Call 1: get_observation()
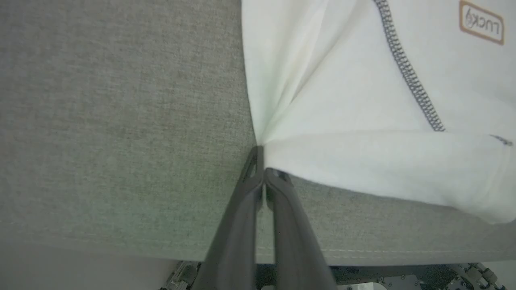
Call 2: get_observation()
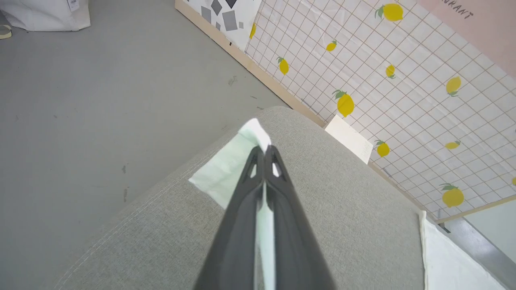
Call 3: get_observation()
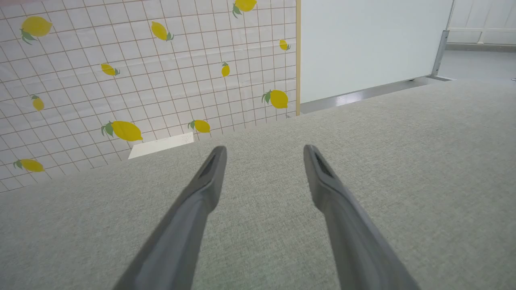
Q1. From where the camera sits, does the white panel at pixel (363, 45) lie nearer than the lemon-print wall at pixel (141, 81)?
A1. nope

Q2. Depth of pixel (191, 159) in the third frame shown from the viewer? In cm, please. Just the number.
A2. 26.6

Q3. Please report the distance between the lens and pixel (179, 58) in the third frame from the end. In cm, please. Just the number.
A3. 11.4

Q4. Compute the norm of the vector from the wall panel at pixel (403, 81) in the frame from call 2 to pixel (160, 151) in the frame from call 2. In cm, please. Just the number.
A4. 92.2

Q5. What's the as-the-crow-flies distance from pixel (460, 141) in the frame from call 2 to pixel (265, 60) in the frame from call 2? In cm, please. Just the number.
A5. 88.4

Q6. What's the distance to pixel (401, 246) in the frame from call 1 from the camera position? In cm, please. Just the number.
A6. 16.2

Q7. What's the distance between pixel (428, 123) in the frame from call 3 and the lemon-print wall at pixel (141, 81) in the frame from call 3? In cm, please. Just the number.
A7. 75.4

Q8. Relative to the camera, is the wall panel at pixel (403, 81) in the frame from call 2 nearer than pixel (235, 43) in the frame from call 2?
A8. yep

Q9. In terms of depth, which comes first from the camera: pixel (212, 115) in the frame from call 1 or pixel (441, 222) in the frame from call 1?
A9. pixel (212, 115) in the frame from call 1

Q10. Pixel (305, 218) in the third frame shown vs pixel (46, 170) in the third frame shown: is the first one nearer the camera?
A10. yep

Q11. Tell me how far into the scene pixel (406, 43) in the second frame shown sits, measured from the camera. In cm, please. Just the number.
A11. 66.6

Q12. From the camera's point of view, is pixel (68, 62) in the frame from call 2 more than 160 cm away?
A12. nope

